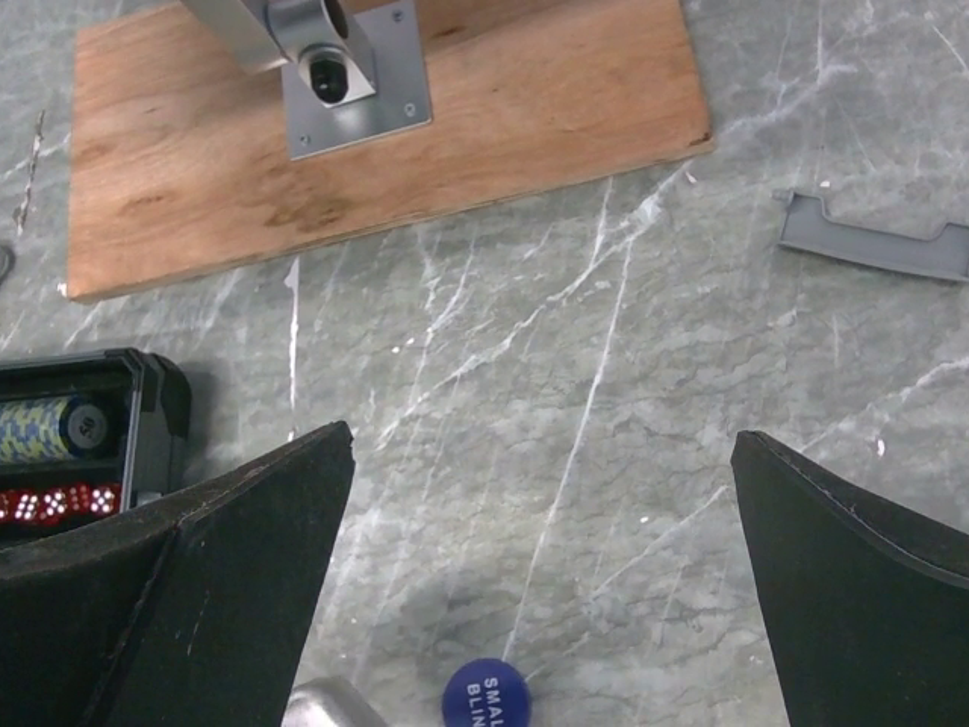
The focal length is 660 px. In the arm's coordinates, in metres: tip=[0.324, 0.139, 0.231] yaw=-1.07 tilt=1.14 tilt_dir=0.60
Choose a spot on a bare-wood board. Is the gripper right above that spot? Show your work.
Bare-wood board: at (563, 82)
Going straight down, the gripper lands at: (638, 498)
Error right in the image: about -0.039 m
Error up in the image: about 0.256 m
Image right, in the arm's axes = (cos(yaw), sin(yaw)) = (cos(-1.07), sin(-1.07)) = (0.480, -0.877)
Image up, in the arm's axes = (-sin(yaw), cos(yaw)) = (0.877, 0.480)
Move = error right * image right + error up * image up = -0.039 * (0.480, -0.877) + 0.256 * (0.877, 0.480) = (0.206, 0.157) m
Goal = tip + move = (0.324, 0.139) + (0.206, 0.157) = (0.530, 0.296) m
Distance to move = sqrt(0.206^2 + 0.157^2) = 0.259 m
Lined up (within 0.02 m)? 0.259 >= 0.02, so no
